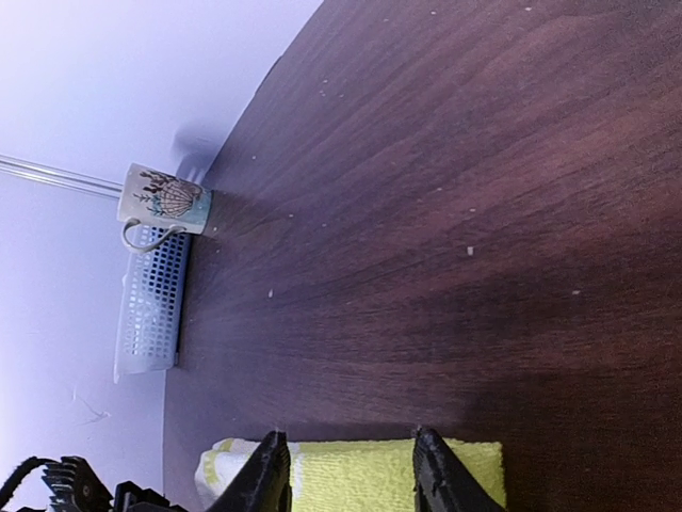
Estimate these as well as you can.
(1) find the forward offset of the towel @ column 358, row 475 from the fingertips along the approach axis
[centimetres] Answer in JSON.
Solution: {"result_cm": 0.6}
